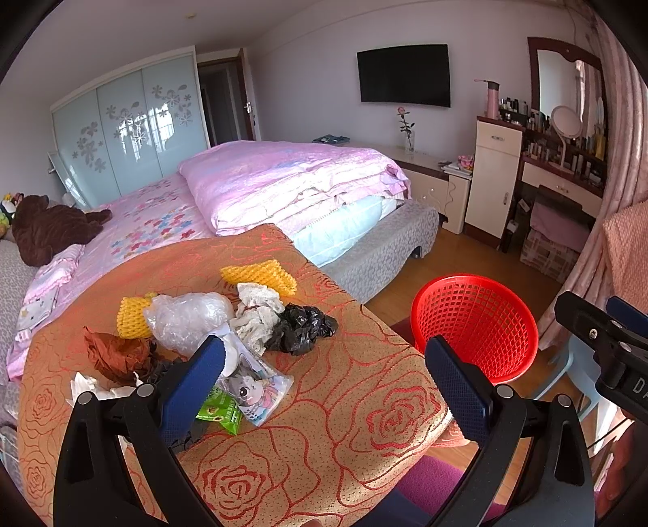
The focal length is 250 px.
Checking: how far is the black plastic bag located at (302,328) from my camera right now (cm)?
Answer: 22.1
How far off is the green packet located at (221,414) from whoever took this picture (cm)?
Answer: 15.4
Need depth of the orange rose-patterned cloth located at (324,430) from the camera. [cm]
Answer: 17.2
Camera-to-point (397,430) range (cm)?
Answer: 16.4
